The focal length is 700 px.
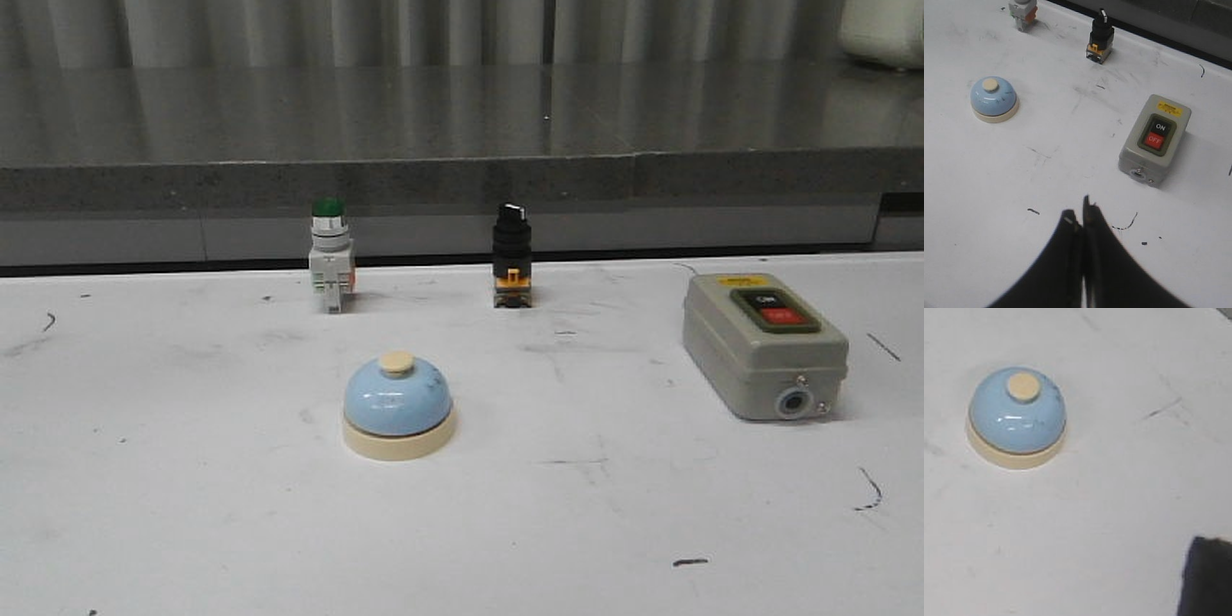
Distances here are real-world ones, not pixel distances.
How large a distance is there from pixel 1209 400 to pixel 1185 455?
50 mm

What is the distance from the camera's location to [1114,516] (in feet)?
1.385

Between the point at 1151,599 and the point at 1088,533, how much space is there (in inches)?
1.93

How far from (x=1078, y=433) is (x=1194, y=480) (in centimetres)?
7.5

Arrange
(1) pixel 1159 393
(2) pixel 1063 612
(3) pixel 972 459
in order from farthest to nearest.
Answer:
(1) pixel 1159 393 > (3) pixel 972 459 > (2) pixel 1063 612

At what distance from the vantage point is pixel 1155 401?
47.6 centimetres

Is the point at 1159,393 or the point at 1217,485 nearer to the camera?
the point at 1217,485

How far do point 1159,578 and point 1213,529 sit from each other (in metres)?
0.048

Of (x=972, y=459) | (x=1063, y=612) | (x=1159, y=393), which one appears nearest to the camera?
(x=1063, y=612)

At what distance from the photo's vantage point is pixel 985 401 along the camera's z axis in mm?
411

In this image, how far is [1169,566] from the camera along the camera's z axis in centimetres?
41.1

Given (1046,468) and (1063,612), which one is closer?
(1063,612)

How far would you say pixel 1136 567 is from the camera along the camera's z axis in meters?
0.406

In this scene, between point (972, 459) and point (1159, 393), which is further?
point (1159, 393)

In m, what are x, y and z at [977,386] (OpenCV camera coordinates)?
(-0.065, -0.050, 0.457)

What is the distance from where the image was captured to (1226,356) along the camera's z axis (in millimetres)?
509

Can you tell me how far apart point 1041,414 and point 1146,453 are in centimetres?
7.7

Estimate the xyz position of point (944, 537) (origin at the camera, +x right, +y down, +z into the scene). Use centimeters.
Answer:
(-7.5, 4.3, 39.3)

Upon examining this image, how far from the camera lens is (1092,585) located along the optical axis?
0.395 metres

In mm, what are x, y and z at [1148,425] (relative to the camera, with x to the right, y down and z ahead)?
(44, -23, 464)

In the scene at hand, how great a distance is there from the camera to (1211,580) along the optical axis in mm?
104

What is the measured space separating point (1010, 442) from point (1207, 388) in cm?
15.2

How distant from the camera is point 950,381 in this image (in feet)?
1.491
